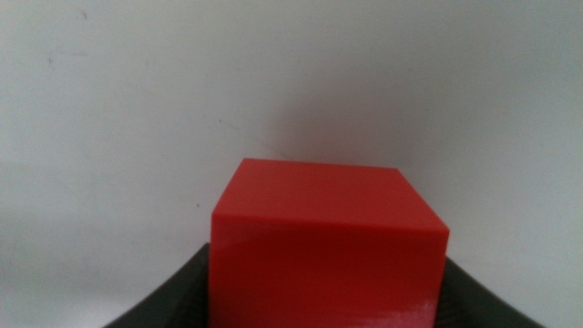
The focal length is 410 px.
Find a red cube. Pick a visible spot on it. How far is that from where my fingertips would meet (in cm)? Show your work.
Where the fingertips would meet: at (314, 273), depth ~ 11.9 cm
Red cube: at (318, 241), depth ~ 9.0 cm
Forward = object depth - fingertip depth = 9.0 - 11.9 = -2.9 cm
Right of the fingertips ~ -0.1 cm
Down from the fingertips ~ -1.4 cm
Straight-line distance = sqrt(forward**2 + right**2 + down**2) = sqrt((-2.9)**2 + (-0.1)**2 + (-1.4)**2) = 3.2 cm
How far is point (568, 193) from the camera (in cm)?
14.3
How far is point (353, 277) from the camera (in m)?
0.092
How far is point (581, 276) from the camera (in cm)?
15.0
